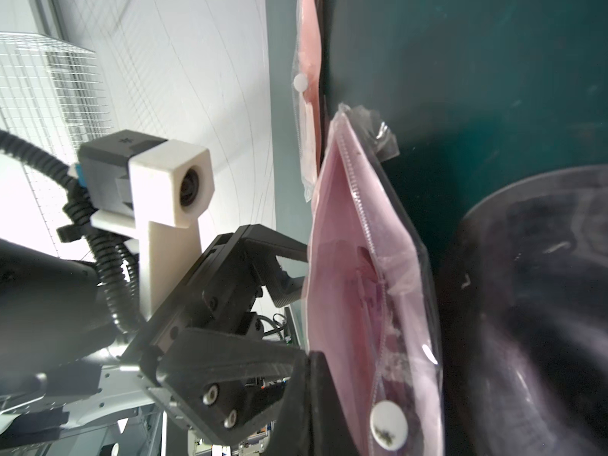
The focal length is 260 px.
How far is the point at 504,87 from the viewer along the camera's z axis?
7.3 centimetres

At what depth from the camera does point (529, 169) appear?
0.069 meters

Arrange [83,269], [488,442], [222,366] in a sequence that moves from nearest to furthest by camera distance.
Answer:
[488,442] → [222,366] → [83,269]

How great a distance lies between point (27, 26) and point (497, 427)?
76.2 cm

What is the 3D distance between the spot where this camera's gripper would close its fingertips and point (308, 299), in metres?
0.025

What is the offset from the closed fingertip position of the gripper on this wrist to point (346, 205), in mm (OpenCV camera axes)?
(13, -59, 9)

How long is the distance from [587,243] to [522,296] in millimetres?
21

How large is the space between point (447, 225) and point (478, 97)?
41mm

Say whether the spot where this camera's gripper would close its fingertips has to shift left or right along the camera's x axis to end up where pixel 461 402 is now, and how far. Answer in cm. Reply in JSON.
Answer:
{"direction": "right", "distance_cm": 5.5}

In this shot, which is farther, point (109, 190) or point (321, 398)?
point (109, 190)

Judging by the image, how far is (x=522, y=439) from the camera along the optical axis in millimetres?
76

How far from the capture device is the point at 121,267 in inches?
5.33

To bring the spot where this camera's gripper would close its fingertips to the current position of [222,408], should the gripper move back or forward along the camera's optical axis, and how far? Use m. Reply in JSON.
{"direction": "forward", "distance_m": 0.023}

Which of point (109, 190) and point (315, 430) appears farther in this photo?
point (109, 190)

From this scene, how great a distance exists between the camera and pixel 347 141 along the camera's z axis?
9.1 cm

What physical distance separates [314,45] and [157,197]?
170 mm

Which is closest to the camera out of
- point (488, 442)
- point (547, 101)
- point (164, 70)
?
point (547, 101)

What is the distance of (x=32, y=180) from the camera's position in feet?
1.734

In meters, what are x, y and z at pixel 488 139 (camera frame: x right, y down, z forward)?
(0.057, -0.026, 0.079)

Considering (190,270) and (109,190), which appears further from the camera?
(190,270)

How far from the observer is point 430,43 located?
0.322 feet

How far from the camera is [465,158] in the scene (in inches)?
3.44

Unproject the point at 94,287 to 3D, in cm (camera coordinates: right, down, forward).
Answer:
(-12.8, 3.4, 15.5)

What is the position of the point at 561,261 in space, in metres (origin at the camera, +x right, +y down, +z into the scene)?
(0.063, 0.008, 0.063)

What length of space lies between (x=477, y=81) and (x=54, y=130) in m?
0.705

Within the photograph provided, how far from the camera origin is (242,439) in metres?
0.126

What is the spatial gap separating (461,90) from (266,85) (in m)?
0.540
